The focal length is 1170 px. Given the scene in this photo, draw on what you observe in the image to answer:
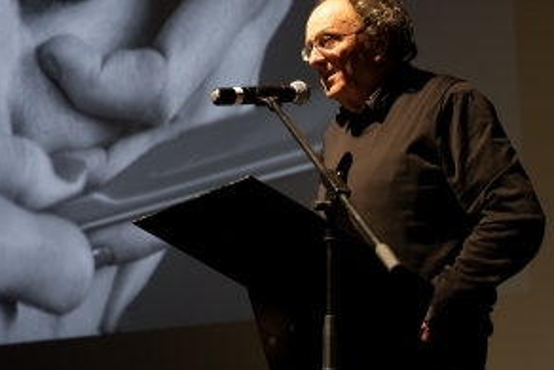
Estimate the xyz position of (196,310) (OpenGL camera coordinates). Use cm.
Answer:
(-25, -39, -364)

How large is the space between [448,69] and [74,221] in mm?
1358

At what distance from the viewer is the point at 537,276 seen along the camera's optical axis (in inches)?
125

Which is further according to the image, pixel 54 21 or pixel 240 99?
pixel 54 21

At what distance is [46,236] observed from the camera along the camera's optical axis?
391cm

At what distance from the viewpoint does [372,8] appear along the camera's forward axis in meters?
2.41

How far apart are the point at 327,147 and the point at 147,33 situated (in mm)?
1491

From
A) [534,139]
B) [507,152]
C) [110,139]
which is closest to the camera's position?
[507,152]

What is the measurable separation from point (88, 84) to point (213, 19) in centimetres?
52

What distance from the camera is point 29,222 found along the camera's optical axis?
12.9 ft

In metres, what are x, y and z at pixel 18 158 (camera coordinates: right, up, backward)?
(-0.89, 0.09, -4.01)

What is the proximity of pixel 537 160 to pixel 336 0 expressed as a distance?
1.03m

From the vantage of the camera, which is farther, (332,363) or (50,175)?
(50,175)

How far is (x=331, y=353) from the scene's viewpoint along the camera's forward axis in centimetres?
184

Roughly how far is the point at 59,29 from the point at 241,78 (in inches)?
30.0

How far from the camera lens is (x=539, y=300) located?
3167 mm

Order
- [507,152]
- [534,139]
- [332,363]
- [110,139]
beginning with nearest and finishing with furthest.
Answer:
1. [332,363]
2. [507,152]
3. [534,139]
4. [110,139]

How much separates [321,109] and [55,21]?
45.1 inches

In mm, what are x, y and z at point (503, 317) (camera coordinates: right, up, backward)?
(613, -359, -3207)

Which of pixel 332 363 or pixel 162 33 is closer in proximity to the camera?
pixel 332 363

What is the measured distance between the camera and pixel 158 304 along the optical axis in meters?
3.71

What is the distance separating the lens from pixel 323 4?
2.45 m

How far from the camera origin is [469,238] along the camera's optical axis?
6.96 ft
